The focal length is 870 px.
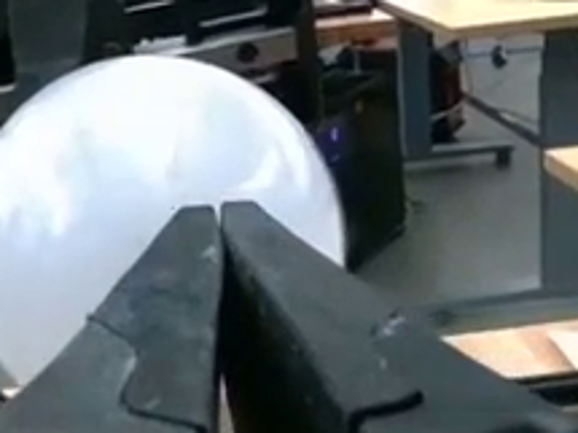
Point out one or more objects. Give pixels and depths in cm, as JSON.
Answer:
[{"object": "bulb", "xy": [108, 211], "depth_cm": 11.7}]

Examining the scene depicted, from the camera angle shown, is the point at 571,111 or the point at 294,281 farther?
the point at 571,111

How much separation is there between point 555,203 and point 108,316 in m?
2.211

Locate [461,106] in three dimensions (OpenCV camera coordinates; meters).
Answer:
(0.615, -0.413, 3.330)

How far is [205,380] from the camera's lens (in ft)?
0.217

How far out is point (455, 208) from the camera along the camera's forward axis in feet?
9.481

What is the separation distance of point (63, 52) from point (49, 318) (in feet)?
0.324

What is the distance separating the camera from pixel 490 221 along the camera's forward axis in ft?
9.120

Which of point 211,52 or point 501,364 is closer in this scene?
point 211,52

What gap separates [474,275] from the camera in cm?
244.6

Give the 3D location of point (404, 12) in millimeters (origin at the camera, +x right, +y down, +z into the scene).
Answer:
(259, -471, 2032)

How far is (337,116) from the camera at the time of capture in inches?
97.15

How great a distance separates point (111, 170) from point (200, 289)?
4.2cm

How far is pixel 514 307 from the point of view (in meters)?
2.255

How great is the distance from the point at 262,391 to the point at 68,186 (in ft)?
0.153

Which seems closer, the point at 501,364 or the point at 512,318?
the point at 501,364

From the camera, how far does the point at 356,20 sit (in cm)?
208.7

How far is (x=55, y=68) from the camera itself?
195 millimetres
